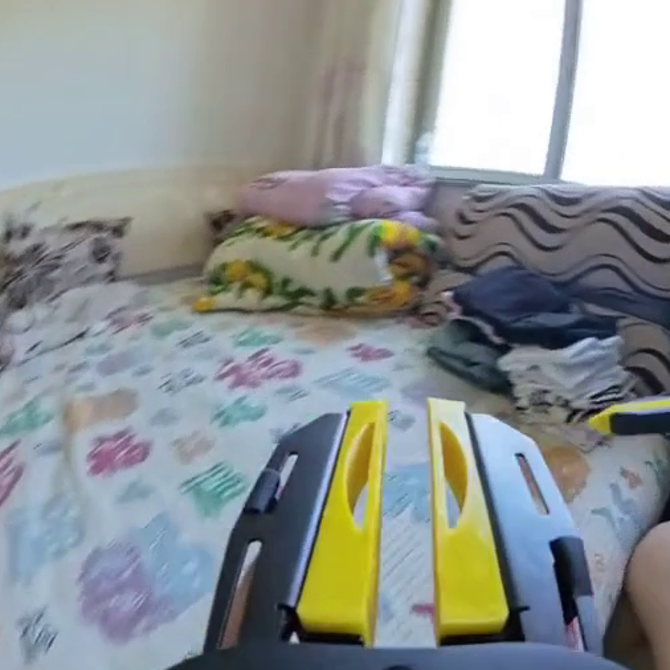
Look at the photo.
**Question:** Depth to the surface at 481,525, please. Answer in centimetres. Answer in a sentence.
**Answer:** The scene depth at the surface at 481,525 is 6.8 centimeters.

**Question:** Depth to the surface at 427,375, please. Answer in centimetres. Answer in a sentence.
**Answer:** The scene depth at the surface at 427,375 is 84.2 centimeters.

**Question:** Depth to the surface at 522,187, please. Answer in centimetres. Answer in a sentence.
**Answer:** The scene depth at the surface at 522,187 is 104.1 centimeters.

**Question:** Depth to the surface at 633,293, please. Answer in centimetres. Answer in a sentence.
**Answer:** The scene depth at the surface at 633,293 is 73.8 centimeters.

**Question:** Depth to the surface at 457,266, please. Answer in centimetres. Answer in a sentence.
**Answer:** The scene depth at the surface at 457,266 is 118.9 centimeters.

